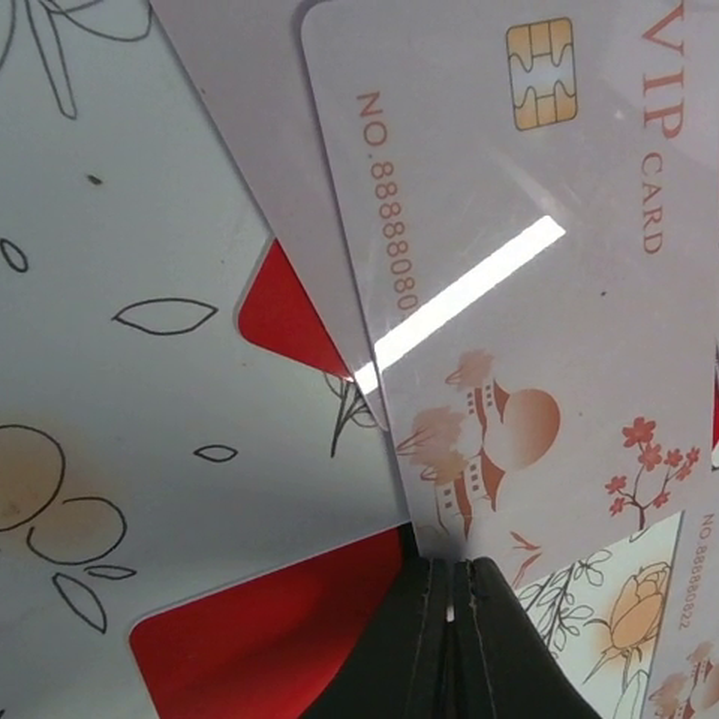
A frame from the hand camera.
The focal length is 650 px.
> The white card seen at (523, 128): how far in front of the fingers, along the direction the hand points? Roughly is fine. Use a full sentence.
The approach-axis offset between the TCP and the white card seen at (523, 128) is 0.01 m.
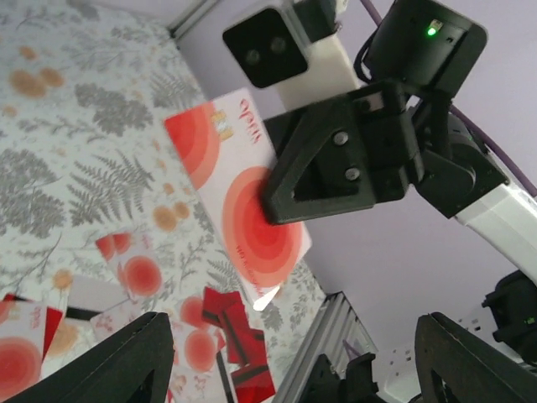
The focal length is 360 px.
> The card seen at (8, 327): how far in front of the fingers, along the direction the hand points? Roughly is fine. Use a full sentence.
The approach-axis offset between the TCP and the card seen at (8, 327) is 0.17 m.
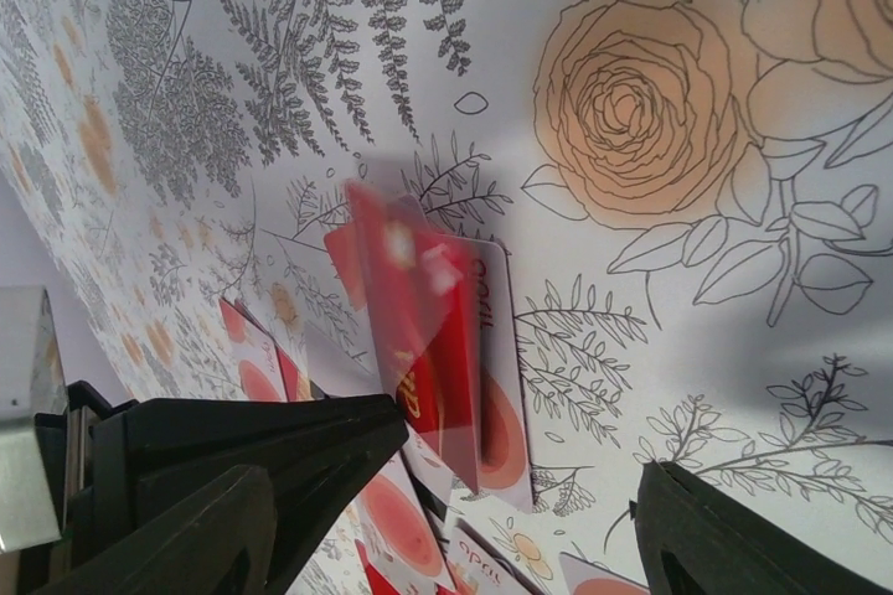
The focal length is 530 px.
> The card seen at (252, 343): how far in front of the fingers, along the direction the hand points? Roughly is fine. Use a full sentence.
The approach-axis offset between the TCP and the card seen at (252, 343) is 0.16 m.
